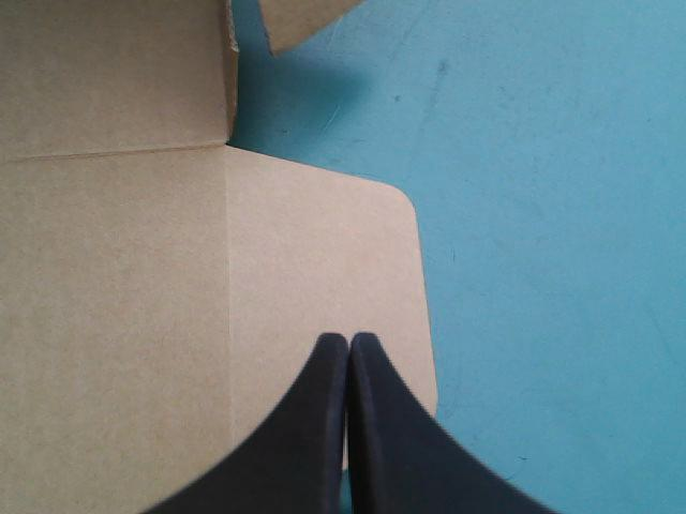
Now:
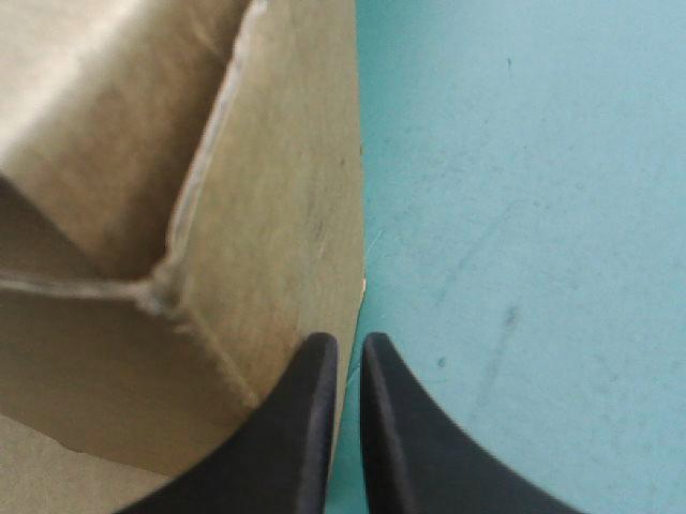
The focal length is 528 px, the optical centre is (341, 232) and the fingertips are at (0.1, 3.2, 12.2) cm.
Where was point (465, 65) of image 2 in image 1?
out of view
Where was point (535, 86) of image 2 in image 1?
out of view
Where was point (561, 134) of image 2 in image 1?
out of view
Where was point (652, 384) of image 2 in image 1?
[535, 101]
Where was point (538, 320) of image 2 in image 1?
[460, 68]
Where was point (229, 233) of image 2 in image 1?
out of view
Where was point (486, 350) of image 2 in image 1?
[427, 88]
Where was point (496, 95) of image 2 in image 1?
out of view
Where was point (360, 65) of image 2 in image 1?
out of view
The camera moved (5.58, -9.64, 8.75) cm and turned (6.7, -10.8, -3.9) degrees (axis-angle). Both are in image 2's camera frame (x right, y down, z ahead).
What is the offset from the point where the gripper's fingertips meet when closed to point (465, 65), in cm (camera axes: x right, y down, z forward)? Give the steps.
Match in image 1: out of view, so can't triangulate
Depth by eye ≈ 29.6 cm
Right of the camera = (x − centre x) × depth / focal length = (465 − 341) × 29.6 / 528 = 7.0 cm
Down from the camera = (y − centre y) × depth / focal length = (65 − 232) × 29.6 / 528 = -9.4 cm
Offset = (right, down, depth) − fingertips = (7.0, -9.4, 29.6) − (0.1, 3.2, 12.2) = (6.9, -12.6, 17.4) cm
Between the fingers? no
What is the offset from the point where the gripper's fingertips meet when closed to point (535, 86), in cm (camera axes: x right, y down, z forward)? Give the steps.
Match in image 1: out of view, so can't triangulate
Depth by eye ≈ 28.6 cm
Right of the camera ≈ 10.4 cm
Down from the camera ≈ -7.8 cm
Offset = (right, down, depth) − fingertips = (10.4, -7.8, 28.6) − (0.1, 3.2, 12.2) = (10.3, -11.0, 16.4) cm
Between the fingers? no
